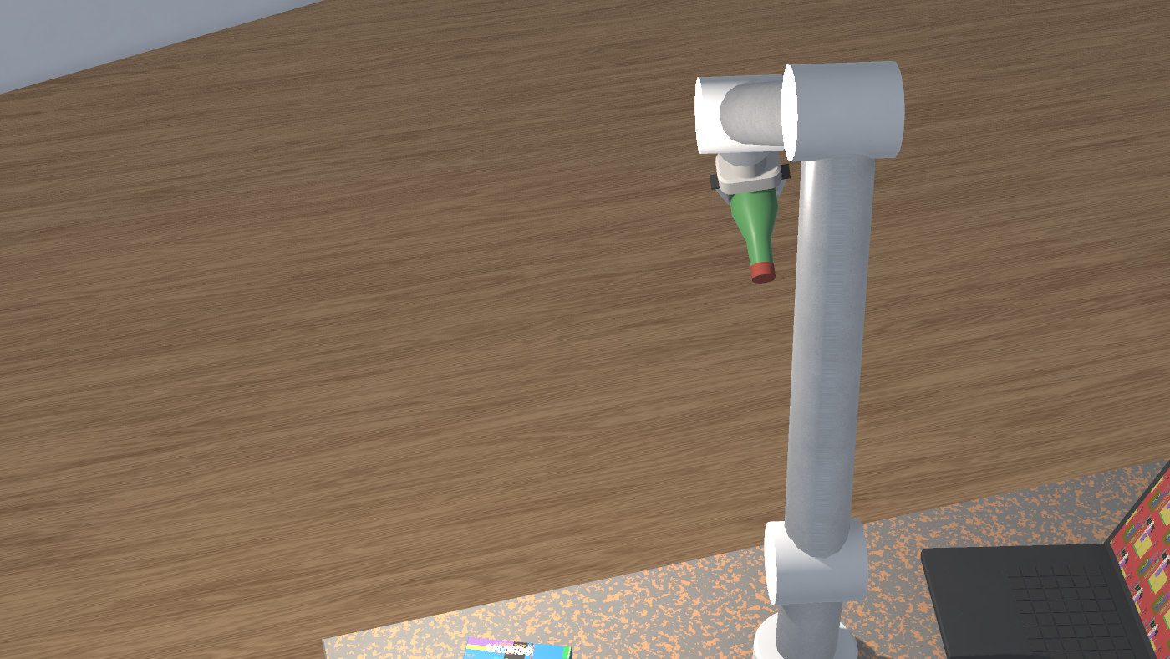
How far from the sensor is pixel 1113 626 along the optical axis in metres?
1.757

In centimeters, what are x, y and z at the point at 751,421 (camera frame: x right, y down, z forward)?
(35.4, 19.4, 327.5)

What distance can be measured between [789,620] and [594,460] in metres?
1.540

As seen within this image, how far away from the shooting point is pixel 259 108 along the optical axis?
4.379 m

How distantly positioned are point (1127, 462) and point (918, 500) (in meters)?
0.458

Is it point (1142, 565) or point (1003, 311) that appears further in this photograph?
point (1003, 311)

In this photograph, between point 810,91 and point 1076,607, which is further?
point 1076,607

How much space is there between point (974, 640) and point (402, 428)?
5.715 feet

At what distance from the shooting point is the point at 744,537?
300.2cm

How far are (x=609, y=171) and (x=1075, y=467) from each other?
1.498 metres

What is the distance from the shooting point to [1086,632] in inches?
68.93

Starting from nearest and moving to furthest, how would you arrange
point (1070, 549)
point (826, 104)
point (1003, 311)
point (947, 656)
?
point (826, 104) < point (947, 656) < point (1070, 549) < point (1003, 311)

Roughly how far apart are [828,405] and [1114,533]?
551 mm

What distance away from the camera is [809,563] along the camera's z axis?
1.591 metres

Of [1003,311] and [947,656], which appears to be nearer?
[947,656]

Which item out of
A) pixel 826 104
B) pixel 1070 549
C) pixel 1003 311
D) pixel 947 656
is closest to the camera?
pixel 826 104

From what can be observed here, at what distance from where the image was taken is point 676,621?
1790 mm

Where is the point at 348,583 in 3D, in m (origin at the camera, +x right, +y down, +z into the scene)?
(-0.447, 0.480, 2.920)

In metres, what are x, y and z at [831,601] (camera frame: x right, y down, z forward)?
(0.260, 0.286, 1.622)

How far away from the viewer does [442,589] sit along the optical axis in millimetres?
2905

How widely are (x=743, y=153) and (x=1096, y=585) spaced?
0.653 m

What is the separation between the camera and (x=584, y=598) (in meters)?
1.821

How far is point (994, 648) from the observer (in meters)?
1.736
